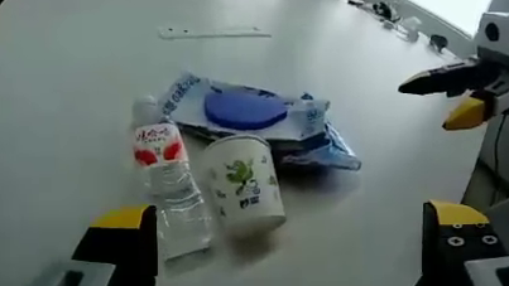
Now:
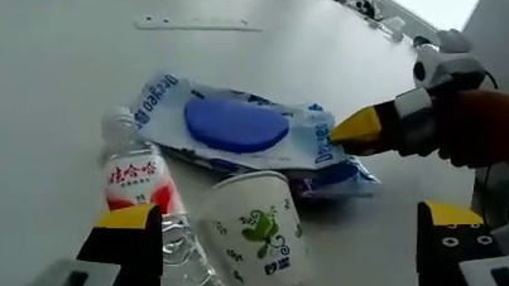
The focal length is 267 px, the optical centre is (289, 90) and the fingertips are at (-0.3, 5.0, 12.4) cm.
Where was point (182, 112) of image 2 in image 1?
[202, 102]
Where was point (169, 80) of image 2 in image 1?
[193, 79]
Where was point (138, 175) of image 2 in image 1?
[157, 136]
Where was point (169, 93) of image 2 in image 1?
[193, 89]
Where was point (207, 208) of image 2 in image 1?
[206, 162]
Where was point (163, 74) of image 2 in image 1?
[188, 75]
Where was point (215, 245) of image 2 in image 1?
[208, 187]
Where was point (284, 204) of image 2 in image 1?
[262, 159]
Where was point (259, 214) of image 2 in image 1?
[240, 164]
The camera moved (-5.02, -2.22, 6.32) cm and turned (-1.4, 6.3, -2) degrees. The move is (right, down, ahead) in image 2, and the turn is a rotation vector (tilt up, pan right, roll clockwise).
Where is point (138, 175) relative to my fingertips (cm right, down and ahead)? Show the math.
Match in image 1: (157, 136)
Lens distortion: too large to triangulate
Estimated depth ≈ 14.3 cm
Right of the camera ≈ -9.6 cm
Down from the camera ≈ 5.4 cm
From the fingertips = (right, down, depth) − fingertips = (-9.6, 5.4, 14.3) − (-0.3, 5.0, 12.4) = (-9.3, 0.4, 1.9) cm
Is that point where the fingertips would close? no
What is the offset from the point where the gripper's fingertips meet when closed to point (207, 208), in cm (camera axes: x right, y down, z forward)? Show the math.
Match in image 1: (206, 162)
Lens distortion: too large to triangulate
Estimated depth ≈ 16.2 cm
Right of the camera ≈ -5.6 cm
Down from the camera ≈ 8.0 cm
From the fingertips = (right, down, depth) − fingertips = (-5.6, 8.0, 16.2) − (-0.3, 5.0, 12.4) = (-5.3, 3.0, 3.8) cm
Is that point where the fingertips would close? no
